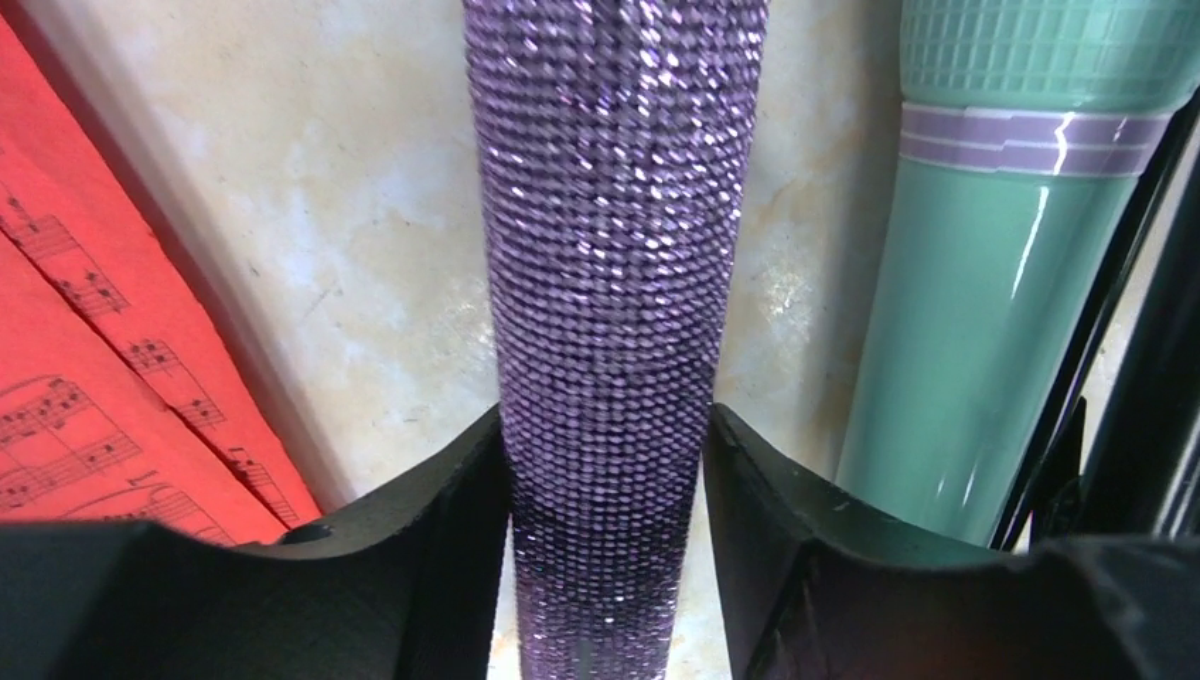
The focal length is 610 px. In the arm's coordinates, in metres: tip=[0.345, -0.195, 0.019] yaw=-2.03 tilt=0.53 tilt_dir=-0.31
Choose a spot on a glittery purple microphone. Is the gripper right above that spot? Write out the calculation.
Glittery purple microphone: at (612, 284)
Spot straight below the gripper: (609, 419)
Offset right in the picture ≈ 0.003 m
Offset up in the picture ≈ 0.045 m
Picture right, in the arm's axes = (cos(yaw), sin(yaw)) = (cos(-2.03), sin(-2.03)) = (-0.443, -0.896)
Picture up, in the arm's axes = (-sin(yaw), cos(yaw)) = (0.896, -0.443)
Move = offset right × picture right + offset up × picture up = 0.003 × (-0.443, -0.896) + 0.045 × (0.896, -0.443) = (0.039, -0.023) m
Goal = tip + move = (0.345, -0.195) + (0.039, -0.023) = (0.384, -0.218) m
Length of the move = √(0.039² + (-0.023)²) = 0.045 m
Lined up (within 0.02 m)? 0.045 ≥ 0.02, so no
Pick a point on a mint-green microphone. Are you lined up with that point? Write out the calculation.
Mint-green microphone: at (992, 284)
Spot straight below the gripper: (609, 419)
Offset right in the picture ≈ 0.064 m
Offset up in the picture ≈ 0.045 m
Picture right, in the arm's axes = (cos(yaw), sin(yaw)) = (cos(-2.03), sin(-2.03)) = (-0.443, -0.896)
Picture up, in the arm's axes = (-sin(yaw), cos(yaw)) = (0.896, -0.443)
Move = offset right × picture right + offset up × picture up = 0.064 × (-0.443, -0.896) + 0.045 × (0.896, -0.443) = (0.012, -0.077) m
Goal = tip + move = (0.345, -0.195) + (0.012, -0.077) = (0.357, -0.272) m
Length of the move = √(0.012² + (-0.077)²) = 0.078 m
Lined up (within 0.02 m)? 0.078 ≥ 0.02, so no
